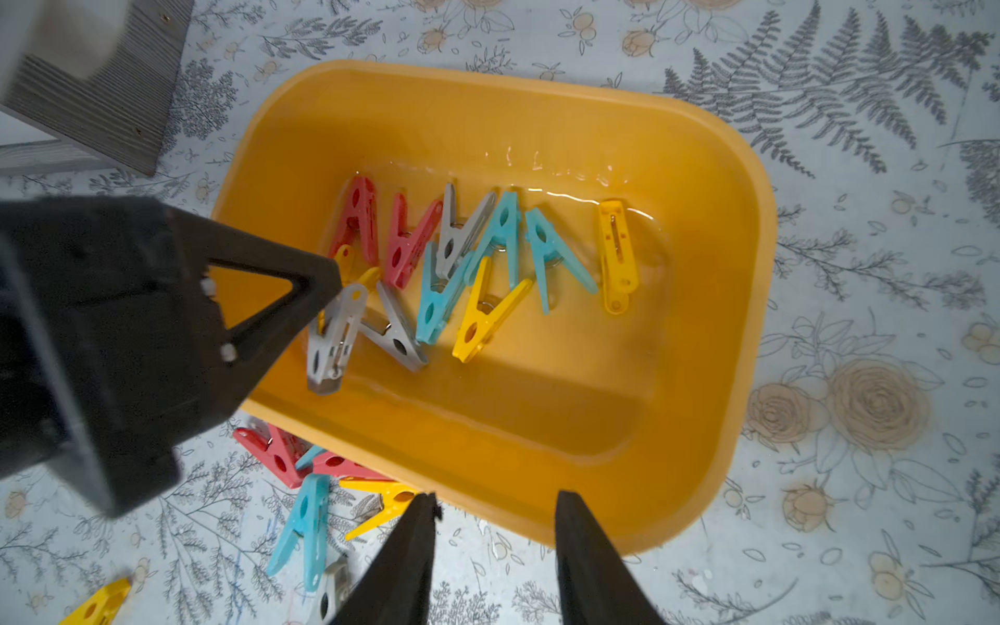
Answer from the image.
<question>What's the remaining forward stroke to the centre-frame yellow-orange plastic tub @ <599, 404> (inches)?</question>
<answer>3.3 inches</answer>
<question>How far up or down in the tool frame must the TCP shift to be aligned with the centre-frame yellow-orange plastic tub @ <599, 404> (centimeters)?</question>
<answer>down: 3.6 centimeters</answer>
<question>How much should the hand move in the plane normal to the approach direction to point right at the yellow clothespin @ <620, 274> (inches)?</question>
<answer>right: 2.6 inches; up: 0.9 inches</answer>
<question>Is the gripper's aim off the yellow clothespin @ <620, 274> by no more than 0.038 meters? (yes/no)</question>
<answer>no</answer>
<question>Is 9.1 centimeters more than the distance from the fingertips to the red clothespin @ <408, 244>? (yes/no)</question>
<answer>no</answer>
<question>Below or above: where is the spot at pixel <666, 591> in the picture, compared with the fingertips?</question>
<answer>below</answer>
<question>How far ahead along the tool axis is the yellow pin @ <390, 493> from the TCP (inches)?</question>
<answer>2.7 inches</answer>
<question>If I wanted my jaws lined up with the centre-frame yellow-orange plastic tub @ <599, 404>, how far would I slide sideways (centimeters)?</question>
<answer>right: 5.4 centimeters</answer>
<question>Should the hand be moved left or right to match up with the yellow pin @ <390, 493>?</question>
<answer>left</answer>
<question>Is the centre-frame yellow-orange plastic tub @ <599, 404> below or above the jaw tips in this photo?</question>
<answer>above</answer>
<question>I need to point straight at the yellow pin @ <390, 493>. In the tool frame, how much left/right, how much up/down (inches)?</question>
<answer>left: 2.3 inches; down: 3.2 inches</answer>
